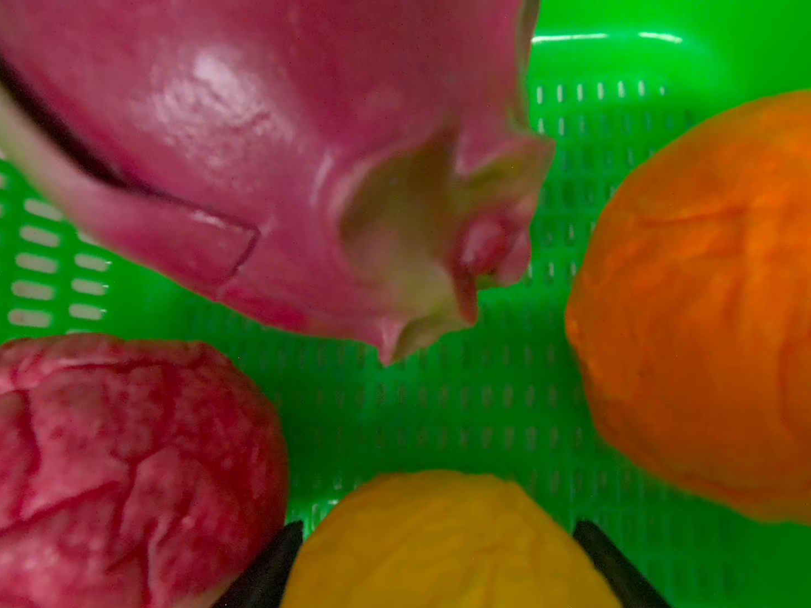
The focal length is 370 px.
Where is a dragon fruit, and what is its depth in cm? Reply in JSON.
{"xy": [300, 151], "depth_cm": 4.7}
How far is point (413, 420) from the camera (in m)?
0.118
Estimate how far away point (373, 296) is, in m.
0.061
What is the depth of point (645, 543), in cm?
10.9
